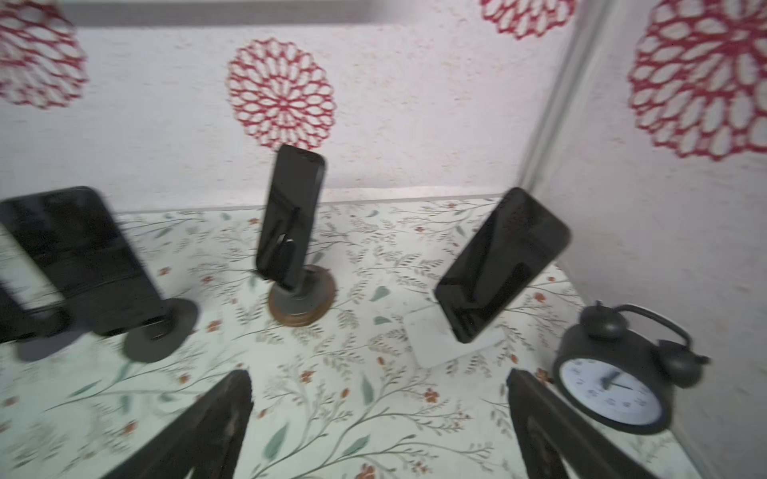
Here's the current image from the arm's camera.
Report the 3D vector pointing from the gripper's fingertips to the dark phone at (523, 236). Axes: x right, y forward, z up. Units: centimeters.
[12.5, 13.8, 4.7]
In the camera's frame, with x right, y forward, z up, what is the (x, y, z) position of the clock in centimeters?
[20.7, 23.2, -11.6]
